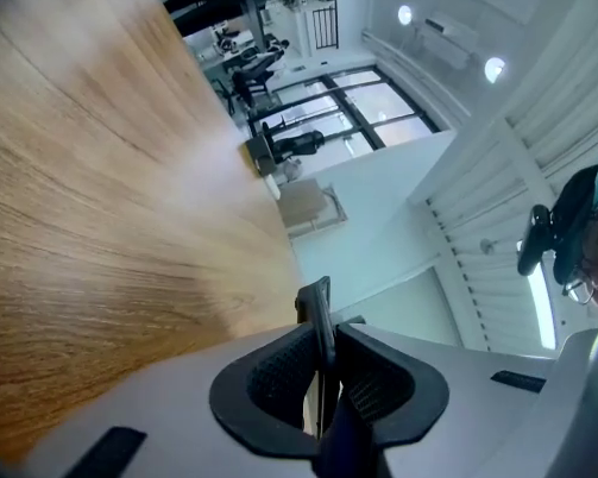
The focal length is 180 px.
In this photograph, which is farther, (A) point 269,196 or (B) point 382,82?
(B) point 382,82

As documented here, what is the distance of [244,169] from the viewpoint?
0.55 metres

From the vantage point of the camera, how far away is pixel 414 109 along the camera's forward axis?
132.89 inches

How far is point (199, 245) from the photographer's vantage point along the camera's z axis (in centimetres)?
20.8

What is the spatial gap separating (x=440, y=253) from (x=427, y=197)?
3.115 feet

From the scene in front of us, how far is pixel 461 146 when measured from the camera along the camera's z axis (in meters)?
1.27

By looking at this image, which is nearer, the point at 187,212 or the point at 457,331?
the point at 187,212

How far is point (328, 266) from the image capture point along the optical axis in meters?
2.73

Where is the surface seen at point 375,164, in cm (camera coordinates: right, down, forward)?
(134.1, -134.3, 290.5)

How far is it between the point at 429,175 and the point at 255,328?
8.770 ft

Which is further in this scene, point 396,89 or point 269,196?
point 396,89

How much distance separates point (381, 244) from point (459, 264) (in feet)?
4.51

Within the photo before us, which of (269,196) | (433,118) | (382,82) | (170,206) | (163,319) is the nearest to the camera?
(163,319)

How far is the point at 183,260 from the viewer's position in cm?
17.2

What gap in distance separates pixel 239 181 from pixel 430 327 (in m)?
3.39

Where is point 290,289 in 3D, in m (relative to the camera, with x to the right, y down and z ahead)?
(-0.027, 0.155, 0.545)

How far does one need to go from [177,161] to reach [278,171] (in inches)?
100.20

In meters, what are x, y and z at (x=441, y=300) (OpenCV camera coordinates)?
(2.347, 1.050, 2.384)

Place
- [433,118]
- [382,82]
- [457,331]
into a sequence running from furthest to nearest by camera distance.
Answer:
1. [382,82]
2. [433,118]
3. [457,331]

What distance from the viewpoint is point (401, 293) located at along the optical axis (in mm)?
2537

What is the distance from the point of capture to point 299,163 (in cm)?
306.2

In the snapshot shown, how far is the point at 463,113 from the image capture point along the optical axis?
7.803 ft

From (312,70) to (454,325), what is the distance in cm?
681.1
